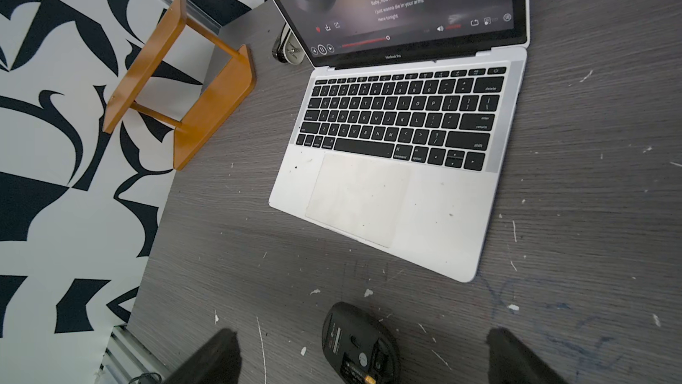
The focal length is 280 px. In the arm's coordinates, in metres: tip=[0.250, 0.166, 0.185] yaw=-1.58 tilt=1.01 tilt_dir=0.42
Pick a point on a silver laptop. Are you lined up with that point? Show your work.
Silver laptop: pixel (403, 8)
Spot straight below the gripper: (487, 325)
Offset right in the image ~ -0.025 m
Offset up in the image ~ 0.281 m
Image right, in the arm's axes = (cos(yaw), sin(yaw)) = (cos(-1.58), sin(-1.58)) = (-0.009, -1.000)
Image up, in the arm's axes = (-sin(yaw), cos(yaw)) = (1.000, -0.009)
Move = offset right * image right + offset up * image up = -0.025 * (-0.009, -1.000) + 0.281 * (1.000, -0.009) = (0.281, 0.022) m
Goal = tip + move = (0.250, 0.166) + (0.281, 0.022) = (0.531, 0.188) m
Length of the move = sqrt(0.281**2 + 0.022**2) = 0.282 m
Lined up (within 0.02 m)? 0.282 >= 0.02, so no
